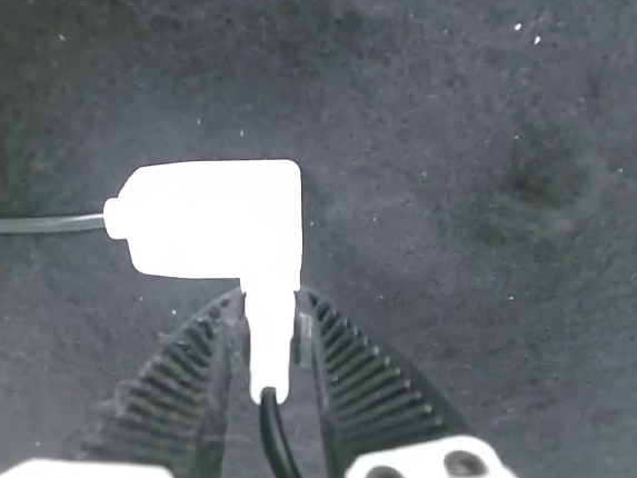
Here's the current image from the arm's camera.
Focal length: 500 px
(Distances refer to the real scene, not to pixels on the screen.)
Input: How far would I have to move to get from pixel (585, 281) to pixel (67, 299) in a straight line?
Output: about 17.4 centimeters
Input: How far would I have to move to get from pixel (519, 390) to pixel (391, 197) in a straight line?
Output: about 9.6 centimeters
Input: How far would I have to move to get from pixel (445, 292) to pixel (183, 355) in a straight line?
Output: about 9.9 centimeters
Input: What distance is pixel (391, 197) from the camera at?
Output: about 15.5 centimeters
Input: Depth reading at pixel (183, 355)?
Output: about 10.3 centimeters
